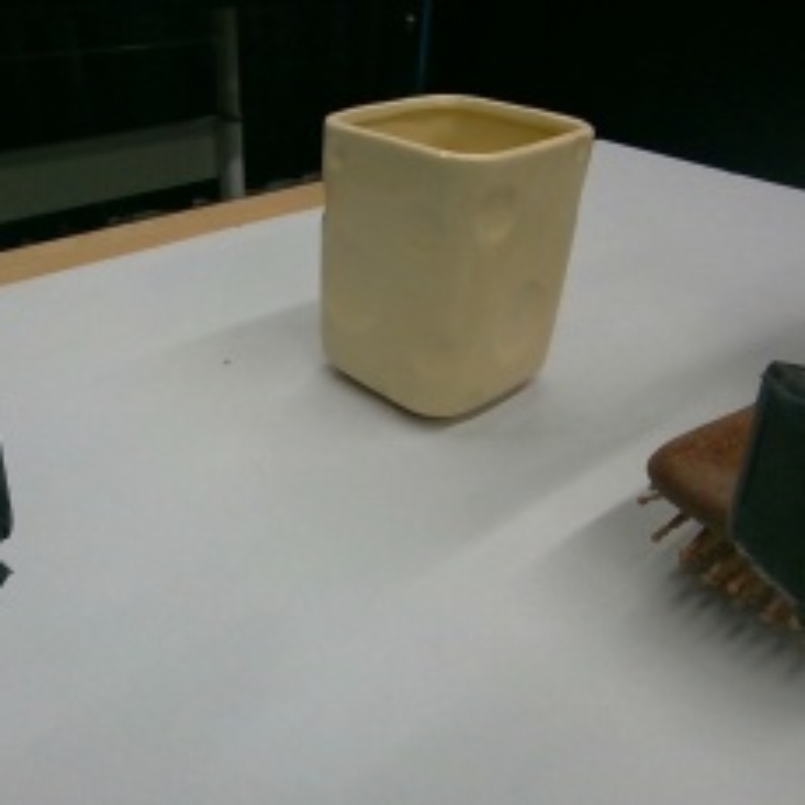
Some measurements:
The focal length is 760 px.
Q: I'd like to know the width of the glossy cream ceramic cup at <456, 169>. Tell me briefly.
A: About 9.7 cm.
